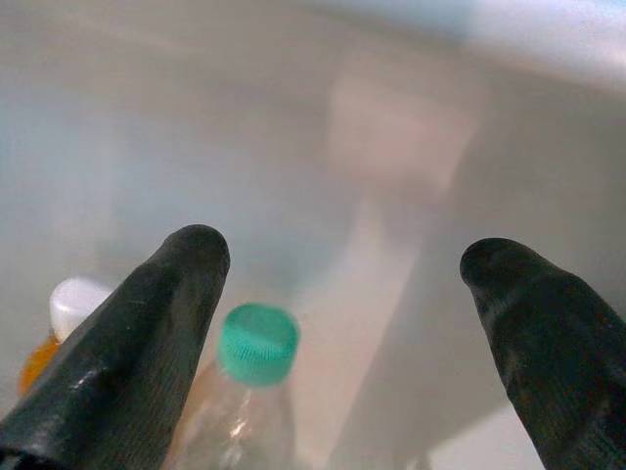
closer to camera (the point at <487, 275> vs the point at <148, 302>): the point at <148, 302>
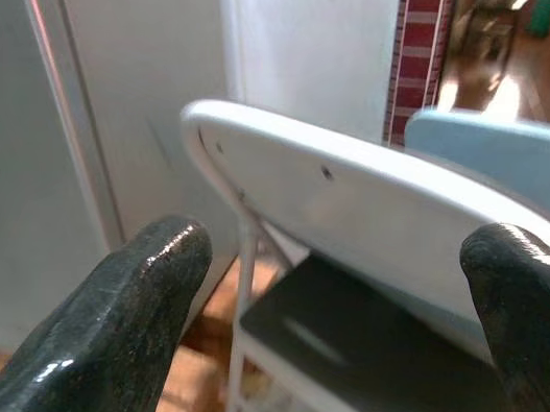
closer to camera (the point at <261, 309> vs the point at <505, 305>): the point at <505, 305>
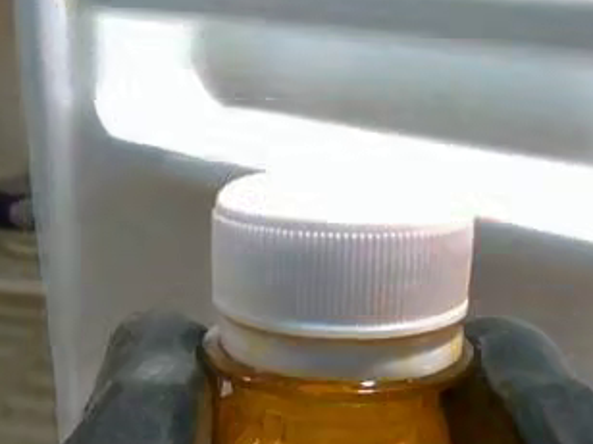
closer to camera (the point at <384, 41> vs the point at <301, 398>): the point at <301, 398>
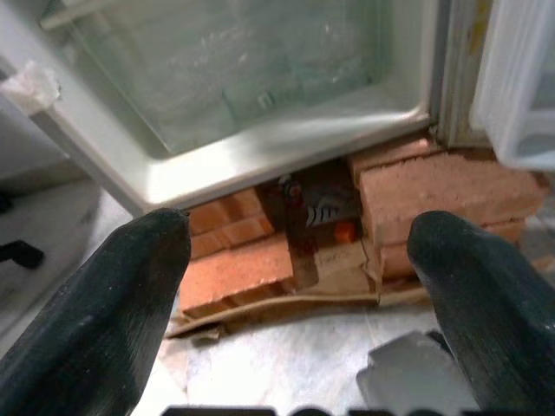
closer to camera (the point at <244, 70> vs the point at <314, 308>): the point at <244, 70>
